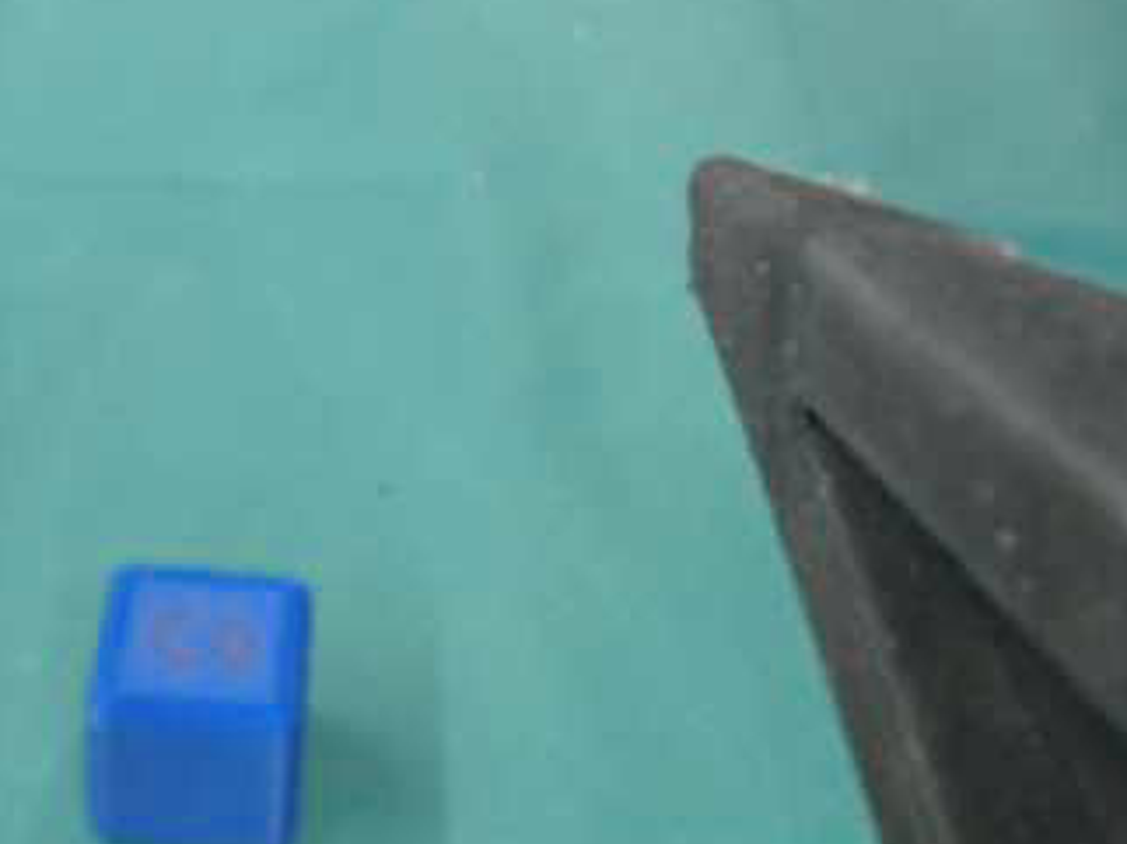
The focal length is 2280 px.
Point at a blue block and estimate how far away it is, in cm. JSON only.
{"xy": [204, 649], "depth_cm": 41.2}
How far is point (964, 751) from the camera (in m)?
0.119
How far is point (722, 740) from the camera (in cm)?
46.6
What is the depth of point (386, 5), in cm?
65.5
